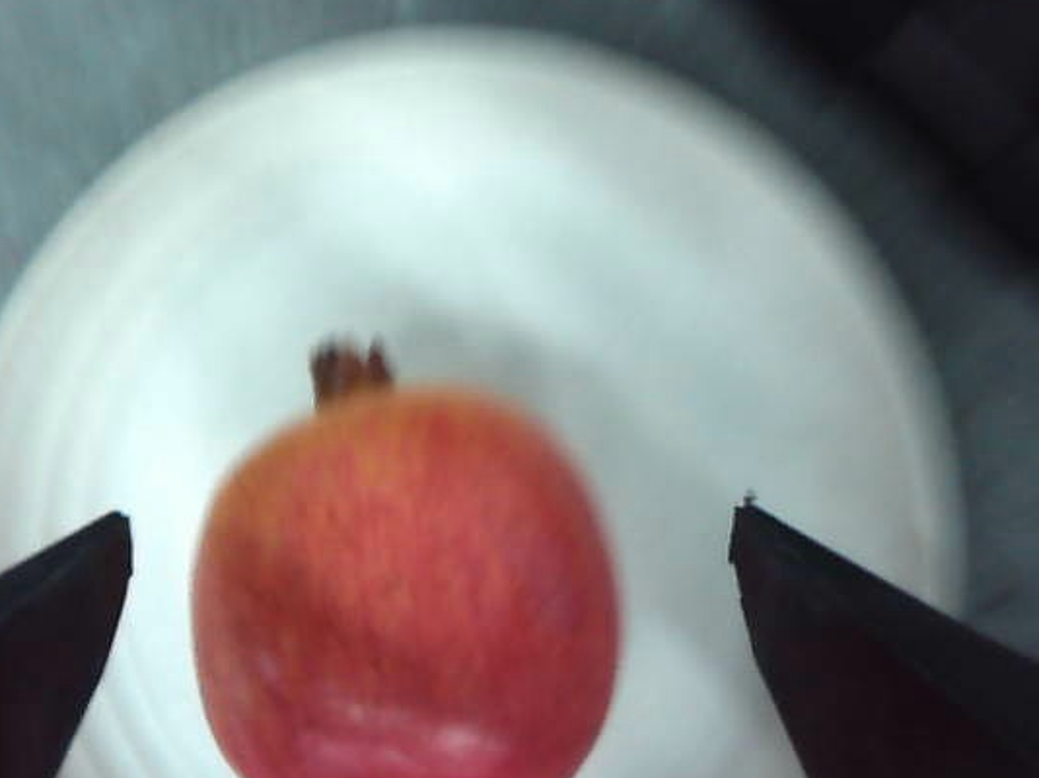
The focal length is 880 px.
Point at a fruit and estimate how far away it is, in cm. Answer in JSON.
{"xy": [405, 617], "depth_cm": 12.2}
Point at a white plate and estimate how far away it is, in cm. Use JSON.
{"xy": [557, 228], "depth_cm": 19.8}
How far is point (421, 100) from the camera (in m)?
0.188
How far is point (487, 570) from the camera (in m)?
0.125
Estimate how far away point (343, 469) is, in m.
0.131
